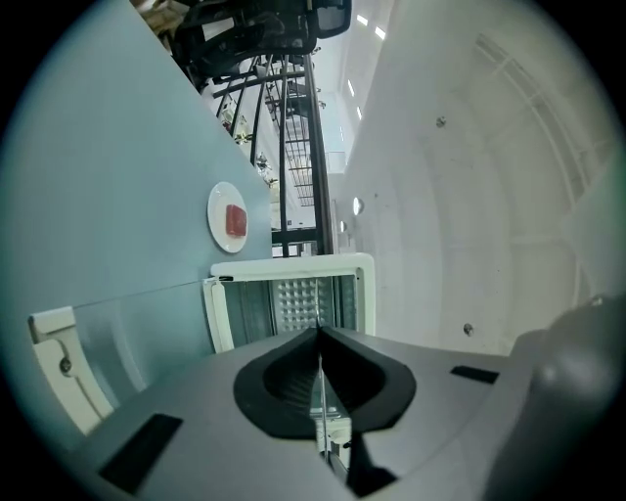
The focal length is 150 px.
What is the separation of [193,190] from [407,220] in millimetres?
4035

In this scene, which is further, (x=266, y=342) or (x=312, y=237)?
(x=312, y=237)

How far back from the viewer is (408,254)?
11.088ft

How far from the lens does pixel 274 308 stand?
436 millimetres

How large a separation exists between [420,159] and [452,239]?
70.96 inches

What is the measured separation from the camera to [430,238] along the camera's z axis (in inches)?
104.49

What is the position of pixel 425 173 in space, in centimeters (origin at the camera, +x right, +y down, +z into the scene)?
(230.9, -168.7, 242.5)

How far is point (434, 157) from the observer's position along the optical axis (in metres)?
2.079

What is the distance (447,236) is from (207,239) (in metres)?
3.354

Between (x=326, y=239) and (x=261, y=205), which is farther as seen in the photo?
(x=326, y=239)

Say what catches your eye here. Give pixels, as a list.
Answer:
- thin wire [323, 396]

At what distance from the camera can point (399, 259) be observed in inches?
147.09

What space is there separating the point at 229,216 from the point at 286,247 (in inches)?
18.01

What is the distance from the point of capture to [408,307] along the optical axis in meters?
3.361

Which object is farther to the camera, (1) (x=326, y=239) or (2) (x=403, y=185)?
(2) (x=403, y=185)

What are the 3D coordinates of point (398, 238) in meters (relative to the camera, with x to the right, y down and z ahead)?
(2.269, -0.442, 3.694)

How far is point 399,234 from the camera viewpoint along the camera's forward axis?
3640 mm

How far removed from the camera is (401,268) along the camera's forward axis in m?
3.655
